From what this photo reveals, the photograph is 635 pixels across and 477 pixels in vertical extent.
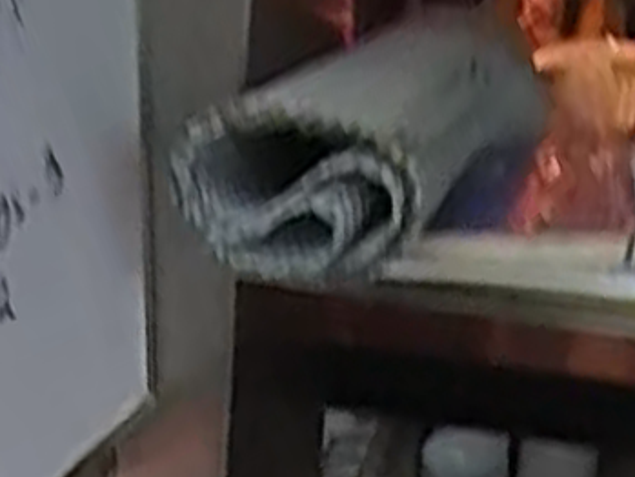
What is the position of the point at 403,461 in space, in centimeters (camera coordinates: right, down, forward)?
(11.6, 30.2, 181.8)

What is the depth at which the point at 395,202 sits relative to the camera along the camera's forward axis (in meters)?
0.44

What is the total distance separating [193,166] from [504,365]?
4.496 feet

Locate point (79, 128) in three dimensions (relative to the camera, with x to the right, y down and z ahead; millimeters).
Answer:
(-80, -37, 468)

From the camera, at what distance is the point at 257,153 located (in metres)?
0.45

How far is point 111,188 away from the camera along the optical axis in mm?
494

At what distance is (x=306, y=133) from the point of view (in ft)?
1.44

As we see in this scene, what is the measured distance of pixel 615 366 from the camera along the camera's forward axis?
1.77m

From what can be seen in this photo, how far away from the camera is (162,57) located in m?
0.52

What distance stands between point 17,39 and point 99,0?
0.07m

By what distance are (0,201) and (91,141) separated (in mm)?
61

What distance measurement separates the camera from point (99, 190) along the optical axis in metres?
0.48

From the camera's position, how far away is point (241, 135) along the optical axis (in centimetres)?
44.2

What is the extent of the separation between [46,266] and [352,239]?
0.10 m

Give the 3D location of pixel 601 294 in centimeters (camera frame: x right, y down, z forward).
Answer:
(10.1, 2.0, 47.7)

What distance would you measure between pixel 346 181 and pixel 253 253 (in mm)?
38

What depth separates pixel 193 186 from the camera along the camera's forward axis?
0.45 metres
